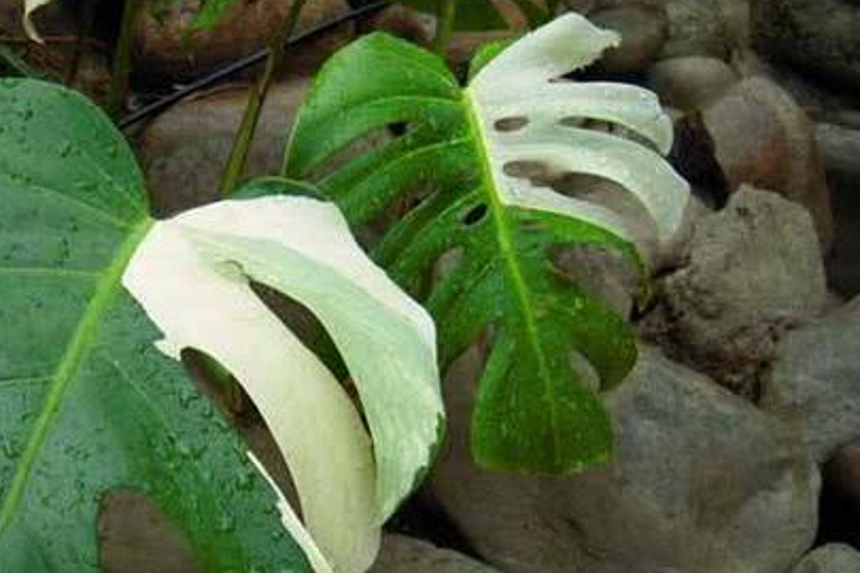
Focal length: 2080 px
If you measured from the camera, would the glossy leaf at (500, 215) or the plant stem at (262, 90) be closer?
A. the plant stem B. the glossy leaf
B
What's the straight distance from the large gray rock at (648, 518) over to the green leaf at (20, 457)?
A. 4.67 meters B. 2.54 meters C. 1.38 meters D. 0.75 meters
D
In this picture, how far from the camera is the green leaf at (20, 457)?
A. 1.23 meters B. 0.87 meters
B
